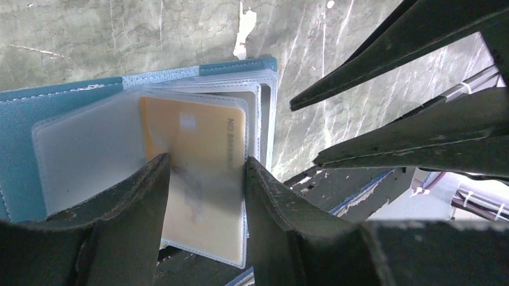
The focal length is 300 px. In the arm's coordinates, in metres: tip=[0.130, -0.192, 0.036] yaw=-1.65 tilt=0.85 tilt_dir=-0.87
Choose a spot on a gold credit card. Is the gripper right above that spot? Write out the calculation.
Gold credit card: at (196, 131)
Where the gripper would land: (206, 160)
Offset right in the image ≈ -0.010 m
Offset up in the image ≈ 0.020 m
Image right, in the arm's axes = (cos(yaw), sin(yaw)) = (cos(-1.65), sin(-1.65)) = (-0.079, -0.997)
Image up, in the arm's axes = (-sin(yaw), cos(yaw)) = (0.997, -0.079)
Move = offset right × image right + offset up × image up = -0.010 × (-0.079, -0.997) + 0.020 × (0.997, -0.079) = (0.021, 0.008) m
New position = tip + move = (0.130, -0.192) + (0.021, 0.008) = (0.151, -0.184) m
Length of the move = √(0.021² + 0.008²) = 0.022 m
Lined up (within 0.02 m)? 0.022 ≥ 0.02, so no
